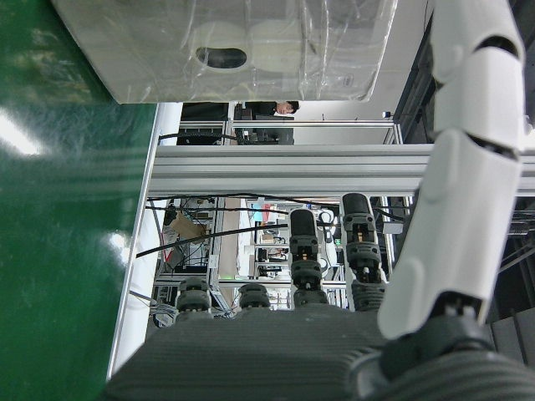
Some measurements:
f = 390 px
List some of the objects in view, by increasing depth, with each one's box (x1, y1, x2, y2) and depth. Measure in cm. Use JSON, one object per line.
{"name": "clear plastic-wrapped package", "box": [53, 0, 397, 103], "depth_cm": 20.1}
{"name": "aluminum profile frame", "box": [149, 145, 535, 197], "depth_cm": 45.0}

